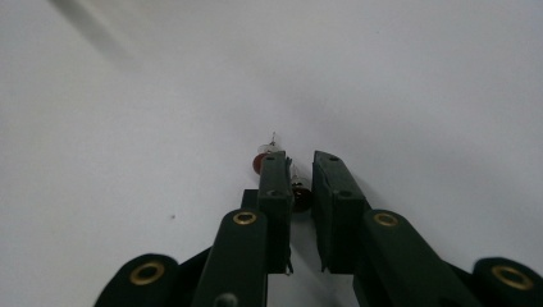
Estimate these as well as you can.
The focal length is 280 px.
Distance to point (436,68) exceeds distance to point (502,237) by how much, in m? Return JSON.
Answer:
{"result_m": 0.035}
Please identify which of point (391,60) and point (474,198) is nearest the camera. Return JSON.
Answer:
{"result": "point (474,198)"}
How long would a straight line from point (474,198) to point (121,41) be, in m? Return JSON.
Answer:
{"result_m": 0.187}
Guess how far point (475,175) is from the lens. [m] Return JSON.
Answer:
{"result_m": 0.113}
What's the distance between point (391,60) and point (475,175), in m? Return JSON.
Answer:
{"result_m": 0.067}
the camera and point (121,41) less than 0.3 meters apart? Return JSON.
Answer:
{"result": true}
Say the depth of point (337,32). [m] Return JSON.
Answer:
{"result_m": 0.150}
